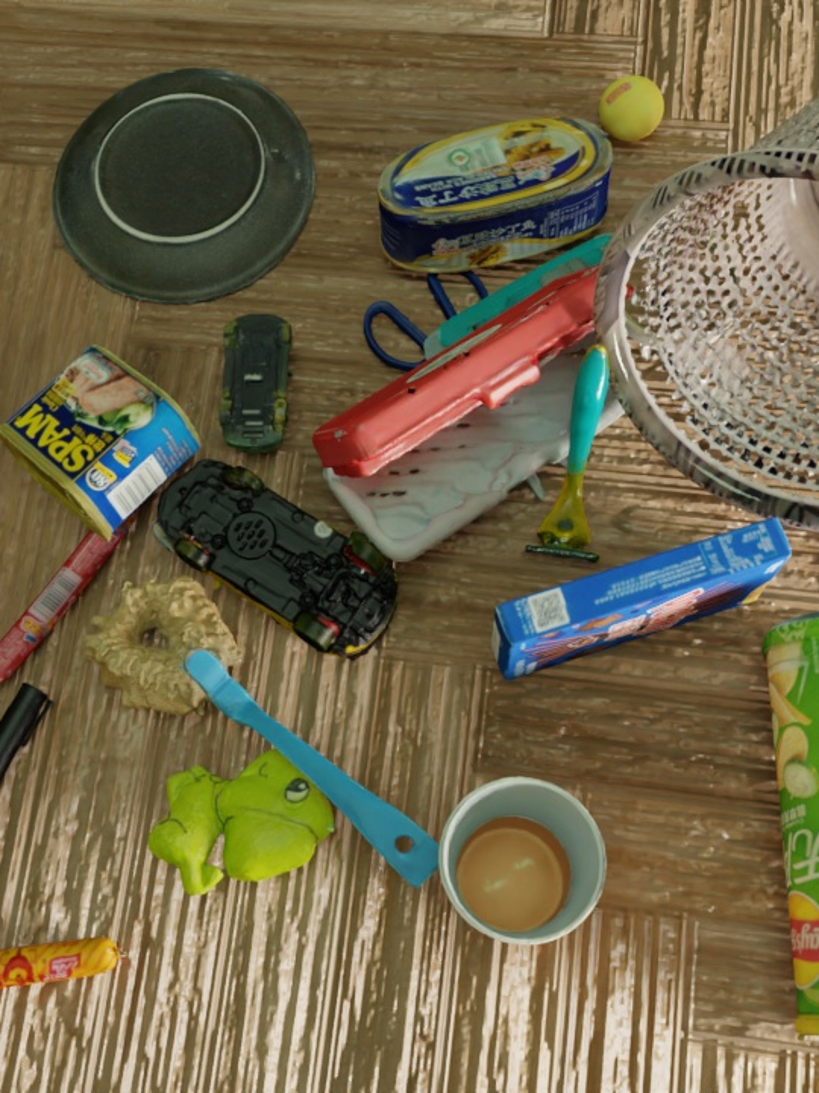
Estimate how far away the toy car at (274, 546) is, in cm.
82.4
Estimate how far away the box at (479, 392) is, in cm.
81.0
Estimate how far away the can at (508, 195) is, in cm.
87.1
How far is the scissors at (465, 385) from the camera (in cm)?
86.3
